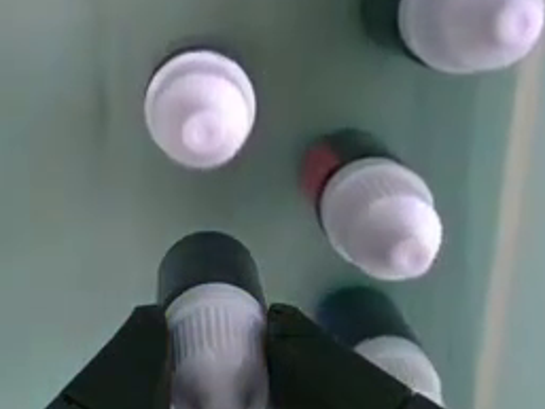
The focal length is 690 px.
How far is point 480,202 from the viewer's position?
15.5 centimetres

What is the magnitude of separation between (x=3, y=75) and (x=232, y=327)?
0.08 meters

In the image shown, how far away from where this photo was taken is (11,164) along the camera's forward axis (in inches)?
5.53

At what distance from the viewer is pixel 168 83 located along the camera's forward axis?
10.3 centimetres

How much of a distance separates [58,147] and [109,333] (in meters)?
0.04

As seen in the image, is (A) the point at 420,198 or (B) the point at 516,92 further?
(B) the point at 516,92

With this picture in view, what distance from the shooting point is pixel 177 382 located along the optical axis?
0.10 metres

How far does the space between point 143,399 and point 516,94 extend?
108 mm

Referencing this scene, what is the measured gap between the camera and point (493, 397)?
0.556 feet

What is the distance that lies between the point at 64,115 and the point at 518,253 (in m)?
0.10

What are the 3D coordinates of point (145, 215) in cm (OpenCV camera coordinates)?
(-2.8, 0.2, 14.7)

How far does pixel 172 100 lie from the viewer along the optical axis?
0.10 m

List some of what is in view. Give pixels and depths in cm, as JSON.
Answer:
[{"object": "tiny bottle", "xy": [215, 335], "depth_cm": 9.7}]

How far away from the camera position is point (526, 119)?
15.1 centimetres

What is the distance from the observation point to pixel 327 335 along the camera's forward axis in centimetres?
9.6

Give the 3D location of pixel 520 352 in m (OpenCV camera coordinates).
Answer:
(0.055, 0.034, 0.167)

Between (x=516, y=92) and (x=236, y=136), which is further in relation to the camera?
(x=516, y=92)
